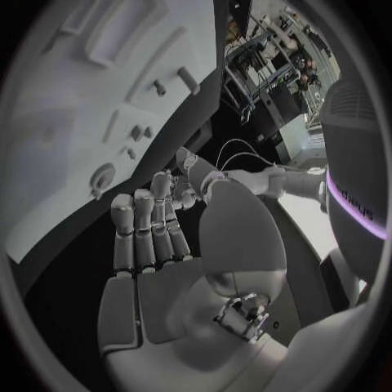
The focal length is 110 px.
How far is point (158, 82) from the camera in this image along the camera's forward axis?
0.126 m

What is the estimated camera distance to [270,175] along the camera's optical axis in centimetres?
41.7

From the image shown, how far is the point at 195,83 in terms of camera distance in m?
0.139

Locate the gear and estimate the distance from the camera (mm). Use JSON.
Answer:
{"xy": [104, 177], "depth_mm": 180}

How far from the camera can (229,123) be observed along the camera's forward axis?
2.502 m

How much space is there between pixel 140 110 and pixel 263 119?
3.919ft

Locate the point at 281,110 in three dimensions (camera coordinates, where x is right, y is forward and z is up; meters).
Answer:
(0.836, 0.717, 0.647)

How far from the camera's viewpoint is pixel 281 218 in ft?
5.374

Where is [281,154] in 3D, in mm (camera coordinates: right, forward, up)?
(2426, 2356, 907)

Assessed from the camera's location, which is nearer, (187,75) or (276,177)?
(187,75)

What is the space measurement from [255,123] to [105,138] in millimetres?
1277

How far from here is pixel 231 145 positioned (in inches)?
100.50

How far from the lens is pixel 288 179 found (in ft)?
1.225

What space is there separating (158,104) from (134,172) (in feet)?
0.803

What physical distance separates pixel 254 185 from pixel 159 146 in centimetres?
38.8

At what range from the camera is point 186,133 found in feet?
1.748

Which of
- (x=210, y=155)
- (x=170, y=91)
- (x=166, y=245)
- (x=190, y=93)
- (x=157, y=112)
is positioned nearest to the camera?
(x=166, y=245)

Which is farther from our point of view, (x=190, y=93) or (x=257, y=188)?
(x=257, y=188)
